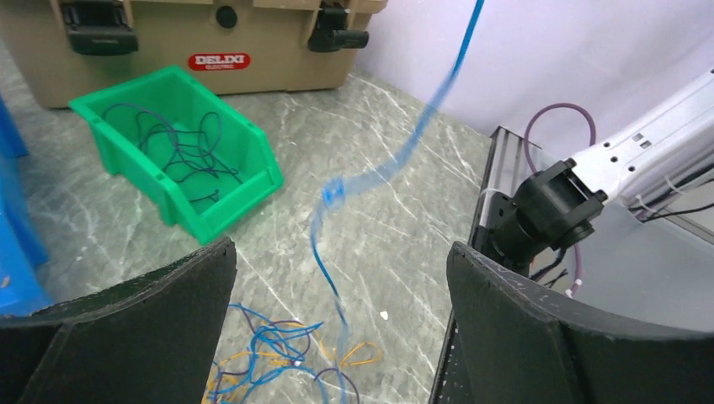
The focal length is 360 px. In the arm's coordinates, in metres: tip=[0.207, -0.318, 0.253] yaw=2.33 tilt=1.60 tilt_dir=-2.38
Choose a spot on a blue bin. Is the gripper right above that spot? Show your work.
Blue bin: pixel (21, 257)
Spot straight below the gripper: (271, 391)
Gap right in the picture ≈ -0.192 m
Gap up in the picture ≈ 0.051 m
Picture right, in the arm's axes = (cos(yaw), sin(yaw)) = (cos(2.33), sin(2.33)) = (-0.688, 0.725)
Picture up, in the arm's axes = (-sin(yaw), cos(yaw)) = (-0.725, -0.688)
Move = gap right * picture right + gap up * picture up = -0.192 * (-0.688, 0.725) + 0.051 * (-0.725, -0.688) = (0.095, -0.174) m
Goal = tip + move = (0.207, -0.318) + (0.095, -0.174) = (0.302, -0.492) m
Distance to move = sqrt(0.095^2 + (-0.174)^2) = 0.198 m
Lined up (within 0.02 m)? 0.198 >= 0.02, so no
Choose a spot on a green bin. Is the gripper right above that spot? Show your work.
Green bin: pixel (192, 153)
Spot straight below the gripper: (271, 391)
Gap right in the picture ≈ -0.137 m
Gap up in the picture ≈ 0.252 m
Picture right, in the arm's axes = (cos(yaw), sin(yaw)) = (cos(2.33), sin(2.33)) = (-0.688, 0.725)
Picture up, in the arm's axes = (-sin(yaw), cos(yaw)) = (-0.725, -0.688)
Move = gap right * picture right + gap up * picture up = -0.137 * (-0.688, 0.725) + 0.252 * (-0.725, -0.688) = (-0.088, -0.273) m
Goal = tip + move = (0.207, -0.318) + (-0.088, -0.273) = (0.119, -0.591) m
Distance to move = sqrt((-0.088)^2 + (-0.273)^2) = 0.287 m
Lined up (within 0.02 m)? 0.287 >= 0.02, so no
